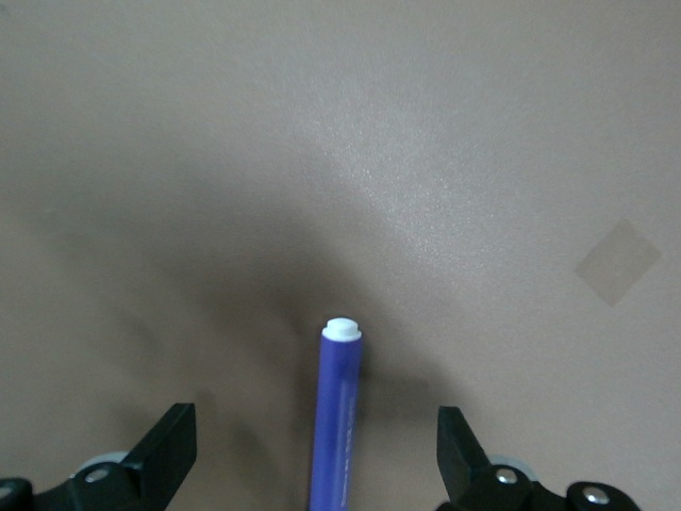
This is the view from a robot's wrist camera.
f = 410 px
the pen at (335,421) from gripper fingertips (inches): 0.3
